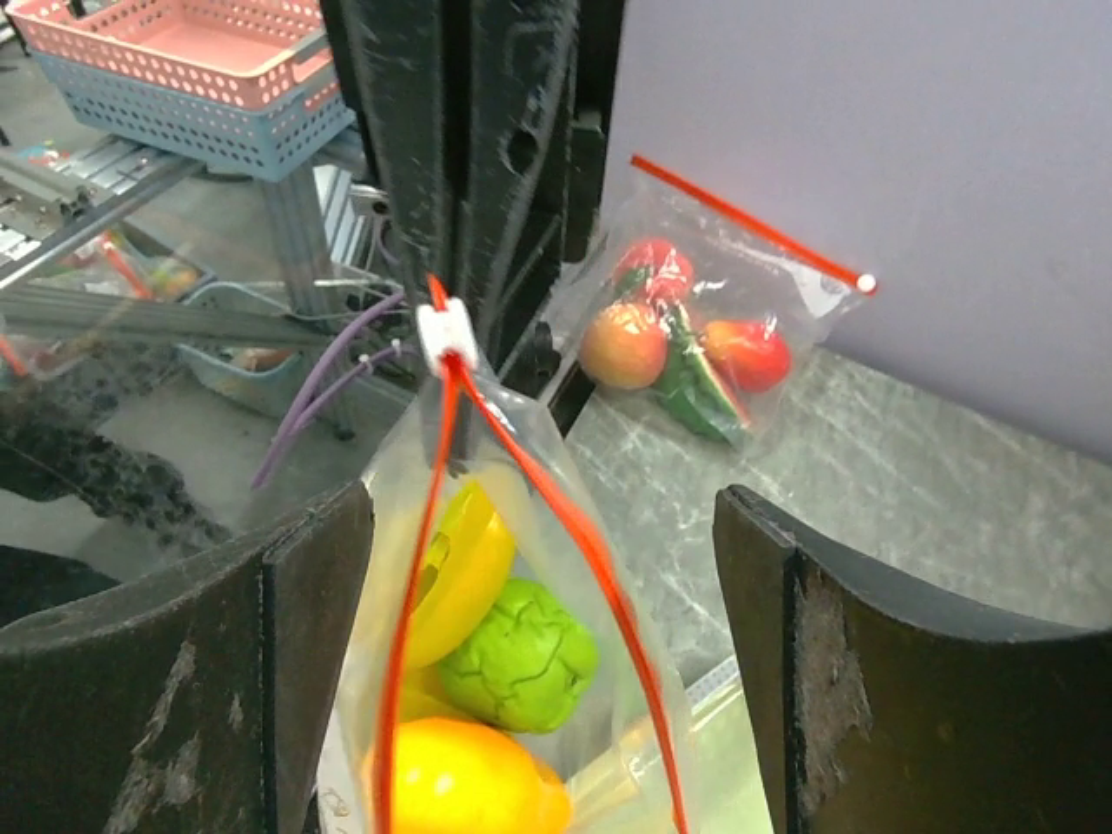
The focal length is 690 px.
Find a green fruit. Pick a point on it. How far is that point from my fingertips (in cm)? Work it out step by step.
Where the fingertips would meet: at (554, 489), depth ≈ 14.9 cm
Green fruit: at (518, 676), depth ≈ 28.0 cm
Forward = object depth − fingertip depth = 28.0 − 14.9 = 13.1 cm
Right of the fingertips ≈ -1.8 cm
Down from the fingertips ≈ 9.2 cm
Straight-line distance = √(forward² + right² + down²) = √(13.1² + (-1.8)² + 9.2²) = 16.1 cm
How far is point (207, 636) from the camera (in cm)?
8.2
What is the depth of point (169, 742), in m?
0.074
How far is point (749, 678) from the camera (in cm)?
12.0
